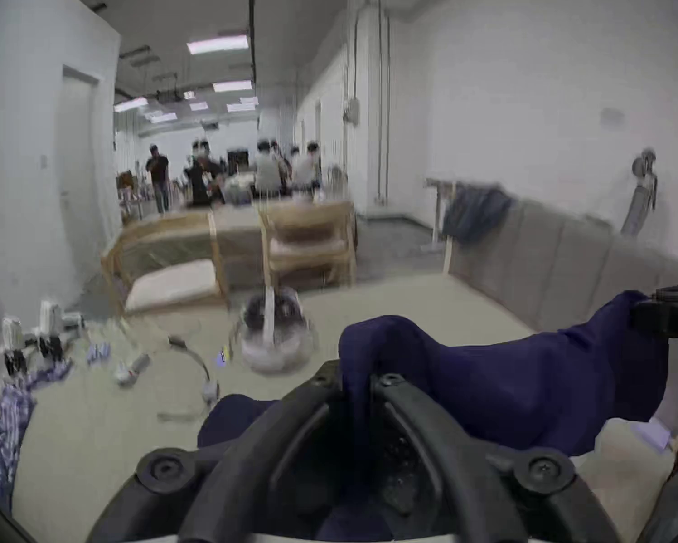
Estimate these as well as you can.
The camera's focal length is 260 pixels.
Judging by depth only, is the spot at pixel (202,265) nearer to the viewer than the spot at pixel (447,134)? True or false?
True.
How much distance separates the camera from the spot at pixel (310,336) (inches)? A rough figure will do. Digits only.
29
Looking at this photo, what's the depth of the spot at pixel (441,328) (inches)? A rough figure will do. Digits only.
29
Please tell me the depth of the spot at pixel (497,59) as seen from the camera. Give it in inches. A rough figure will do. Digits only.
61
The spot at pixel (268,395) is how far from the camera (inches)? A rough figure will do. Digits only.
21
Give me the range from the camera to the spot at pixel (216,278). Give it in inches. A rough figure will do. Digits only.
44
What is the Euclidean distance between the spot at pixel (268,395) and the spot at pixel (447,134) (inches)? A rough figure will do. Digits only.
123
